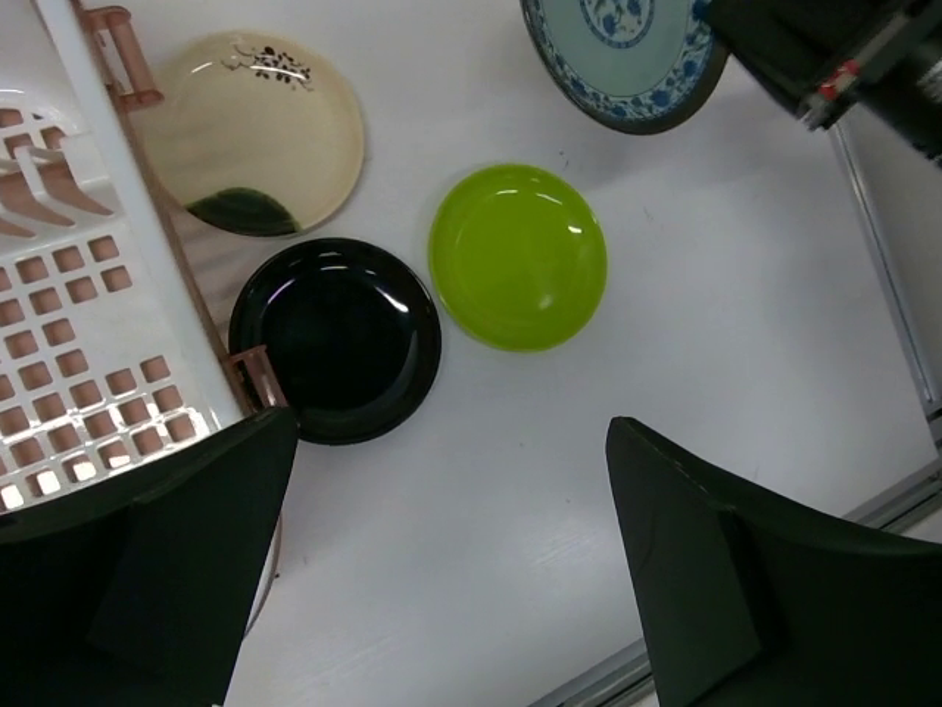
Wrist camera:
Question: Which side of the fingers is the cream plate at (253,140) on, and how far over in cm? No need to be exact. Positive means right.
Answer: -16

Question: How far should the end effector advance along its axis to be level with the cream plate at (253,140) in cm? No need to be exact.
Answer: 31

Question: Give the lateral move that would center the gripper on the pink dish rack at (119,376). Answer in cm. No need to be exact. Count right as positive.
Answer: -23

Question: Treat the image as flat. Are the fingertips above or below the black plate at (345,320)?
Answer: below

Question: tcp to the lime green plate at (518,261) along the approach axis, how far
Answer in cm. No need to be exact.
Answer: 28

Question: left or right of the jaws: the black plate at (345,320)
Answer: left

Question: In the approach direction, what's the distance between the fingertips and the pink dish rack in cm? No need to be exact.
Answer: 15

